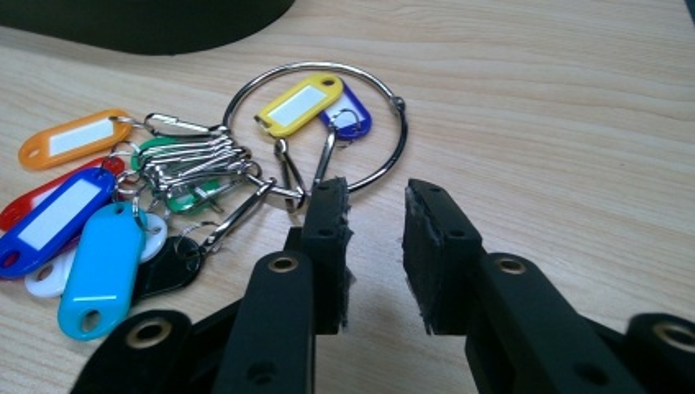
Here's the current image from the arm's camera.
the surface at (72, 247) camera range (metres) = 0.127
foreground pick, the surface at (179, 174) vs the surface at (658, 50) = surface at (179, 174)
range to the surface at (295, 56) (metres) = 0.196
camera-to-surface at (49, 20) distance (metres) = 0.191
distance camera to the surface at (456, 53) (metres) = 0.200
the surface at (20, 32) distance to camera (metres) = 0.204
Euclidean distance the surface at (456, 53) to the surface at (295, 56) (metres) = 0.090
